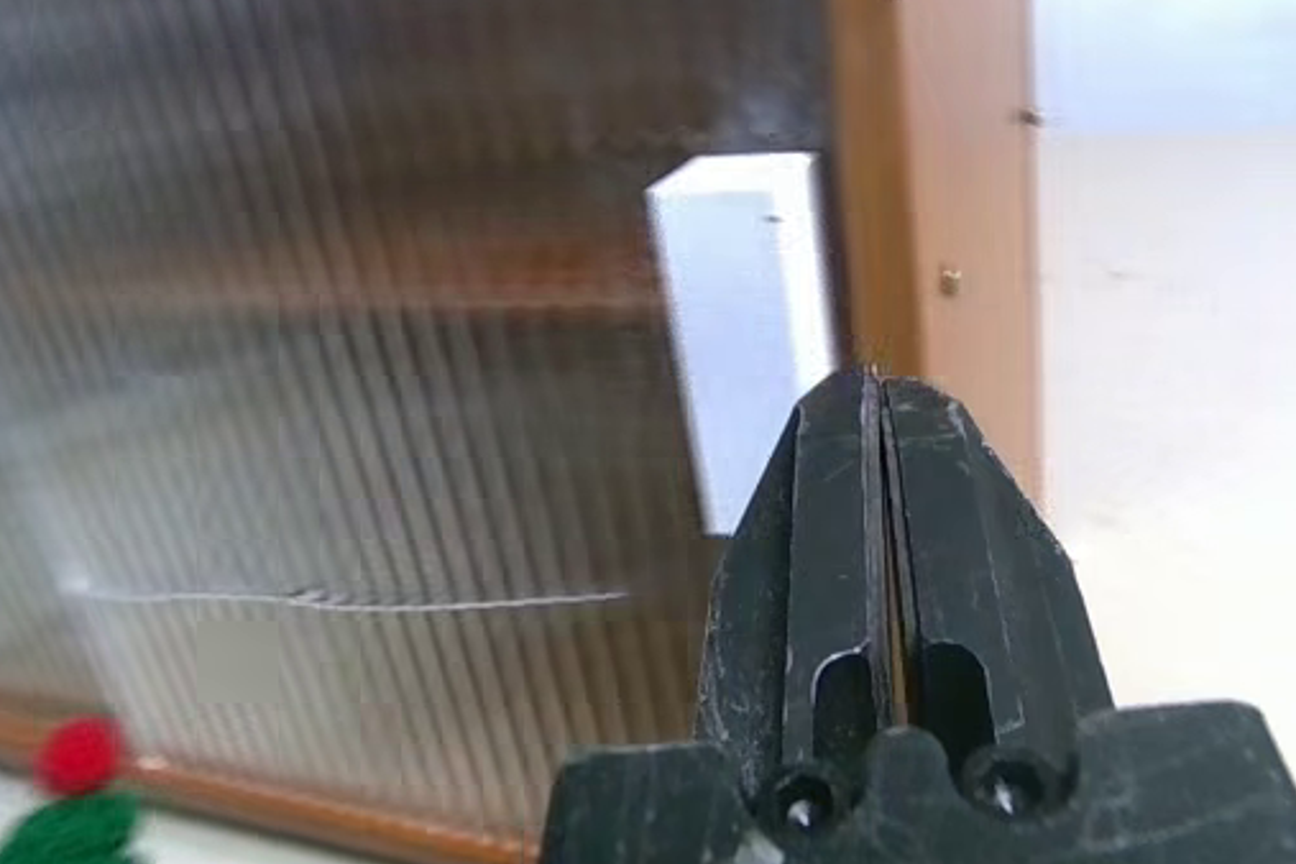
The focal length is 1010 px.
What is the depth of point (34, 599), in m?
0.252
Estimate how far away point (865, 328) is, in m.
0.138
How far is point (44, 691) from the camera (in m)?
0.265
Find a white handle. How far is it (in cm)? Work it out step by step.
Pixel: (747, 328)
Edges: (672, 350), (835, 334)
Apparent size = √((835 - 672)² + (350 - 334)²) = 164 px
Actual size ≈ 2.2 cm
Distance from the camera = focal length · actual size / apparent size = 1010 · 2.2 / 164 = 13.5 cm
